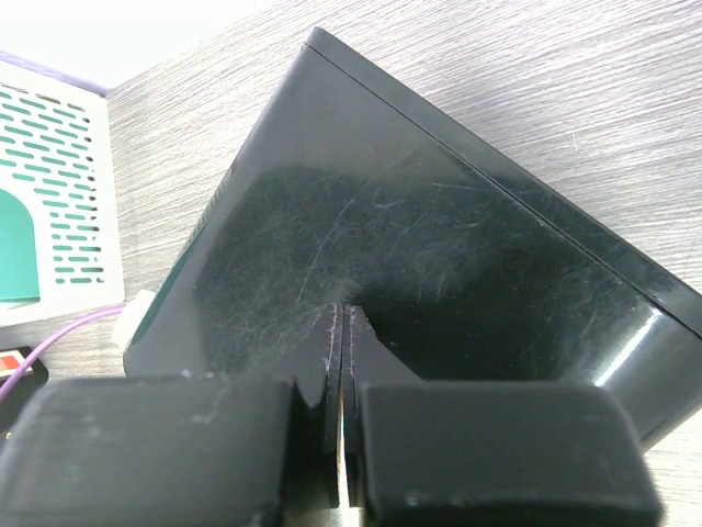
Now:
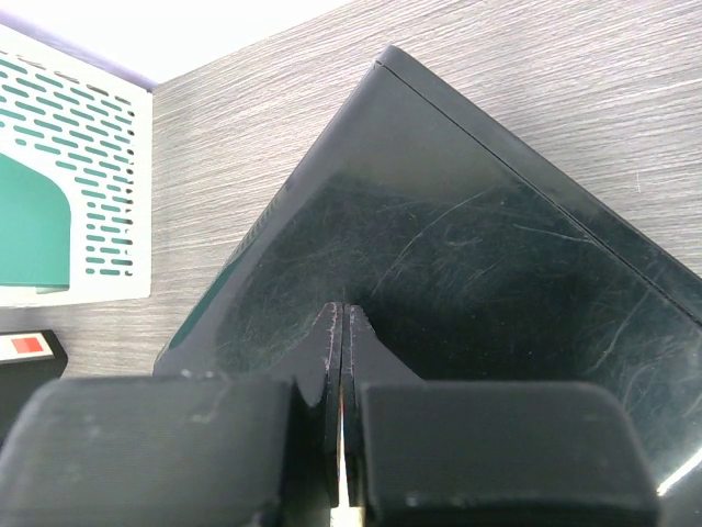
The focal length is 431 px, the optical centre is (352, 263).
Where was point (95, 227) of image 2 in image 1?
[61, 237]
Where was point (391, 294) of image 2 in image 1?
[332, 258]
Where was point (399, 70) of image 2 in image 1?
[323, 49]
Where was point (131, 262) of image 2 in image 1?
[101, 269]
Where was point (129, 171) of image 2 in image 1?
[91, 178]
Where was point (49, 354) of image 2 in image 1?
[29, 370]
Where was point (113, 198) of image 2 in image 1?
[76, 206]
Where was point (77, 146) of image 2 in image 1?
[33, 157]
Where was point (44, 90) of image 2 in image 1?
out of view
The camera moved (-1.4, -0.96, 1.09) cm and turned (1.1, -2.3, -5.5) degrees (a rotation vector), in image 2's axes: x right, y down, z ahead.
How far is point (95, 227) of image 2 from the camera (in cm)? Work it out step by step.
Match in image 1: (61, 237)
Lens distortion: small
With the camera's turn undone = (61, 237) rotated by (-1.1, 2.3, 5.5) degrees = (89, 220)
Parallax in y = 220 - 227 = -7 px, too small to triangulate
Depth by eye ~ 45.9 cm
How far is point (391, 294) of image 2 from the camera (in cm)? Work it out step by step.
Match in image 1: (332, 258)
Lens distortion: small
With the camera's turn undone = (332, 258) rotated by (-1.1, 2.3, 5.5) degrees = (349, 265)
Parallax in x = 349 - 391 = -42 px
Pixels from centre = 349 - 352 = -3 px
Depth = (focal length * move right - pixels from centre * move ahead) / parallax = (431 * (-1.4) - (-3) * 1.09) / (-42) = (-603.4 - (-3.27)) / (-42) = -600.13 / (-42) = 14.3 cm
